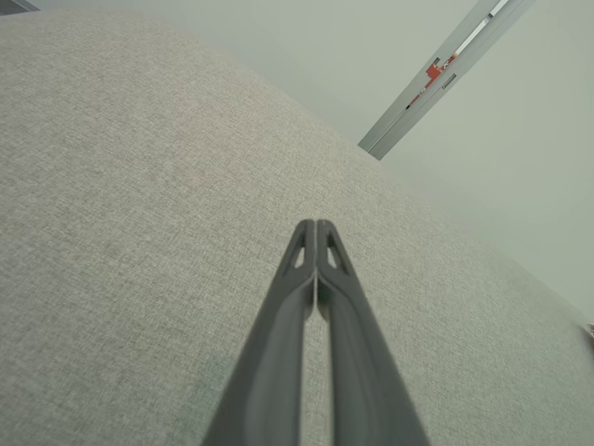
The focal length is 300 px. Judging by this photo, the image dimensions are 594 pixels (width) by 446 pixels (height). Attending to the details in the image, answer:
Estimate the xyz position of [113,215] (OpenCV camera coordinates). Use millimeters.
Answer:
(-105, -5, 173)

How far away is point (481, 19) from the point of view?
1.761 ft

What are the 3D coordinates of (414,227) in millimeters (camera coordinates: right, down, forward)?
(138, 4, 347)

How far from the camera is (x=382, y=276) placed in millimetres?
257

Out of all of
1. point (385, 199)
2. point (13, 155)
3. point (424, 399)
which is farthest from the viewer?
point (385, 199)

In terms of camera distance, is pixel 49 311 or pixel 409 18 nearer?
pixel 49 311

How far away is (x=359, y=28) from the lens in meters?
0.595

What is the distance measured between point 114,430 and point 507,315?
381mm

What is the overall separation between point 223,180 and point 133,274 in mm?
97

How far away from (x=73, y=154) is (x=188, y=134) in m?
0.083

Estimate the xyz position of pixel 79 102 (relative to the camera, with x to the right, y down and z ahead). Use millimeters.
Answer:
(-154, -86, 211)

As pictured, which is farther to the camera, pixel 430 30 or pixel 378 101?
pixel 378 101

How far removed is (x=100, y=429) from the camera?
0.124 m

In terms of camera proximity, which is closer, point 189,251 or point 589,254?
point 189,251

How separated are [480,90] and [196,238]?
0.686 meters

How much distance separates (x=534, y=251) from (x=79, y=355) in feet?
3.358

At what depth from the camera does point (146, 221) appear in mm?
181

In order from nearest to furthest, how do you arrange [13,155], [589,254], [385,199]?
1. [13,155]
2. [385,199]
3. [589,254]

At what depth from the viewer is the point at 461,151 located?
2.290 feet

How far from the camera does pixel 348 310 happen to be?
0.071 metres

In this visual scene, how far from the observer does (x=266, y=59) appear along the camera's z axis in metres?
0.673

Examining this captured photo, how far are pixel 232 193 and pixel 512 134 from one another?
70.4 centimetres

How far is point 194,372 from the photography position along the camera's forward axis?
150 mm
